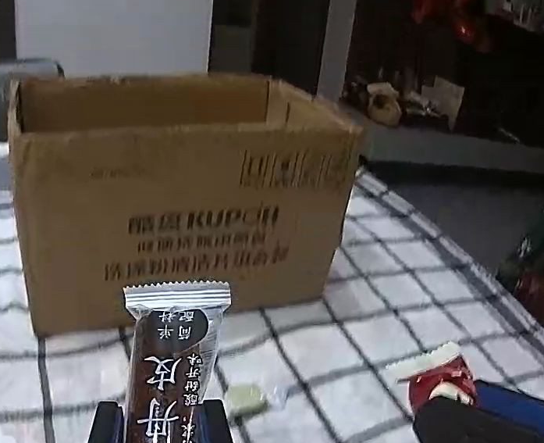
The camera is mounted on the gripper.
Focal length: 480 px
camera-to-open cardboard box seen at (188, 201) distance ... 297 millimeters.
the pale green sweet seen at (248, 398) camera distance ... 288 millimeters.
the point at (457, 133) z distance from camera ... 2667 millimeters.
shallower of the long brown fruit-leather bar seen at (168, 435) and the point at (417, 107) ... The long brown fruit-leather bar seen at (168, 435).
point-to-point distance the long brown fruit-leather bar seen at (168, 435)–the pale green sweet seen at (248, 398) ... 191 millimeters.
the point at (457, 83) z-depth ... 2817 millimeters.
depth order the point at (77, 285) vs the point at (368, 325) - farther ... The point at (368, 325).
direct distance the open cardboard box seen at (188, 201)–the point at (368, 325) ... 190 millimeters.
